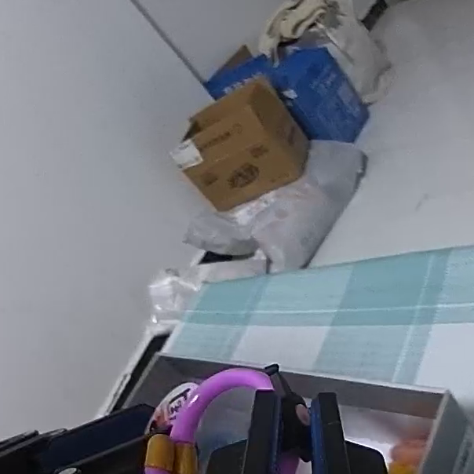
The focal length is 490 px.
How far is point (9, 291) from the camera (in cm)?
90.7
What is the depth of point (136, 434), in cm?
20.2
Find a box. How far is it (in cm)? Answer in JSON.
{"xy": [241, 147], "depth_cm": 110.3}
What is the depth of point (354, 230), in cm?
111.1
